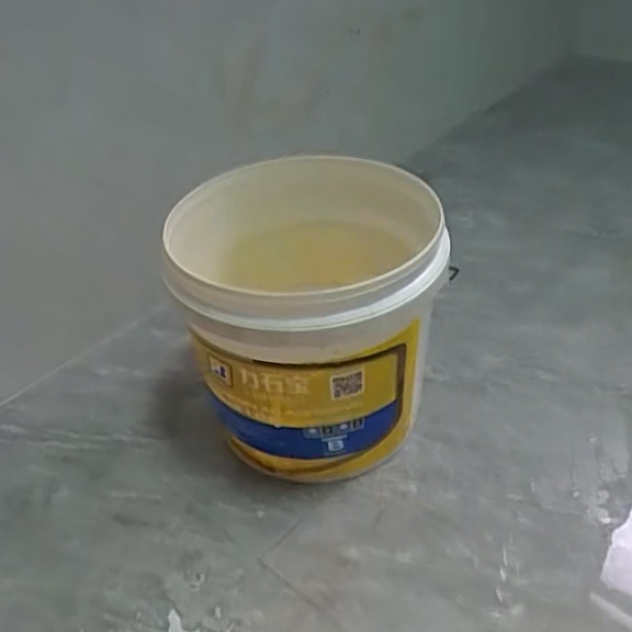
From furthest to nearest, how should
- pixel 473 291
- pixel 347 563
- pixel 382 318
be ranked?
pixel 473 291 > pixel 347 563 > pixel 382 318

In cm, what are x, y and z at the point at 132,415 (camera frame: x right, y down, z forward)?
(-21.1, 11.4, 75.3)

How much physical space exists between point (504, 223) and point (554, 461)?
1.587 ft

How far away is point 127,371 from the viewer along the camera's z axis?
0.813 m

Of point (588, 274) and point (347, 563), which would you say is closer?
point (347, 563)

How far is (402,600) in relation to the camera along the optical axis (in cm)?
56.2

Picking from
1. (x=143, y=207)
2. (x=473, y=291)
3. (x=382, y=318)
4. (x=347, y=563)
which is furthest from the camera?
(x=473, y=291)

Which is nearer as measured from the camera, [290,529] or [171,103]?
[290,529]

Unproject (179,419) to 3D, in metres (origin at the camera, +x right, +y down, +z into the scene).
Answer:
(-0.154, 0.117, 0.743)

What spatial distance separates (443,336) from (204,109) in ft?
1.487

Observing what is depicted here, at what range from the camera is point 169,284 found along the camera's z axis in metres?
0.560

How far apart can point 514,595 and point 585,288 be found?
1.463 feet

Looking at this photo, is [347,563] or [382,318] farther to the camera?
[347,563]

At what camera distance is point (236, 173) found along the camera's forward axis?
0.680 m

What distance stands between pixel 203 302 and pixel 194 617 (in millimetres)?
267

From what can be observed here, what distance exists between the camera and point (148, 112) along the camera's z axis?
974 millimetres

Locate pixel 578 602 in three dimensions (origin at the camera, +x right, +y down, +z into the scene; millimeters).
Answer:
(216, 236, 547)

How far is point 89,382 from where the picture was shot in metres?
0.801

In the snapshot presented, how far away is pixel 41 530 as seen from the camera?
63.5cm

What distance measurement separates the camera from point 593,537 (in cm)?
59.4

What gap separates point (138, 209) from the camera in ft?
2.500

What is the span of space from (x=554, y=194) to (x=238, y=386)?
0.660 m

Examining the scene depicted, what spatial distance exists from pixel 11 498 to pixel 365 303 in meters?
0.434
